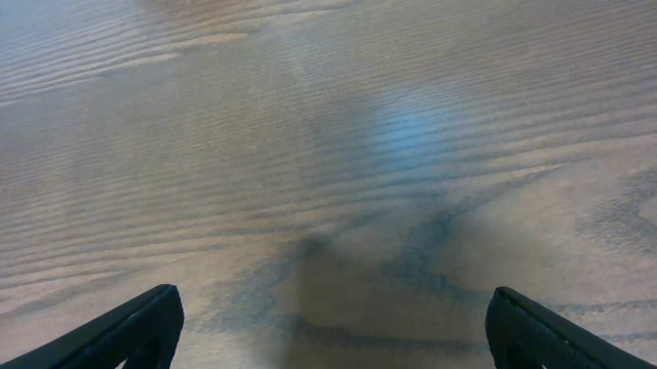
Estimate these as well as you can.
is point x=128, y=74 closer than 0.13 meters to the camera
no
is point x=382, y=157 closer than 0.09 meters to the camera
no
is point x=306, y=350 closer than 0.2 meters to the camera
yes
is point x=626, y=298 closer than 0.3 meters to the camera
yes
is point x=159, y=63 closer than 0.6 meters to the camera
yes
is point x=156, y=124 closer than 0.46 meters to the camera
yes
